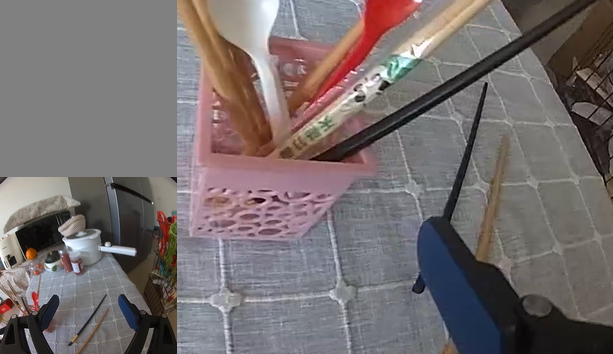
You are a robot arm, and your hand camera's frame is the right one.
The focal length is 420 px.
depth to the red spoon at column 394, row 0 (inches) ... 7
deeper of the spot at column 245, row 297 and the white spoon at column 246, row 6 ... spot at column 245, row 297
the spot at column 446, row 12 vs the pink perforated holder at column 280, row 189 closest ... spot at column 446, row 12
